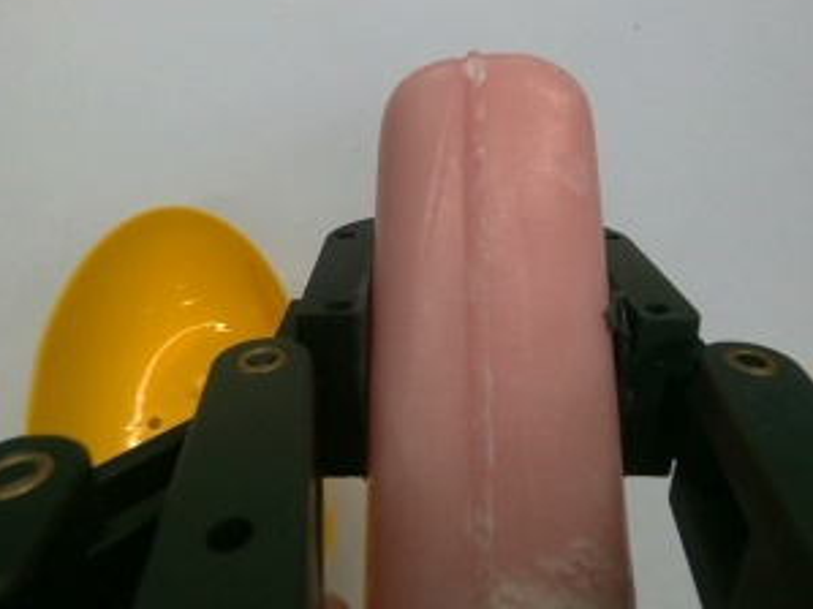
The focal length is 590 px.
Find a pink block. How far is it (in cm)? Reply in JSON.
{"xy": [496, 523], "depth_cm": 6.8}
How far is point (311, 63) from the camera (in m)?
0.271
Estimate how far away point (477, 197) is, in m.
0.083
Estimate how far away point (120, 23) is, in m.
0.267
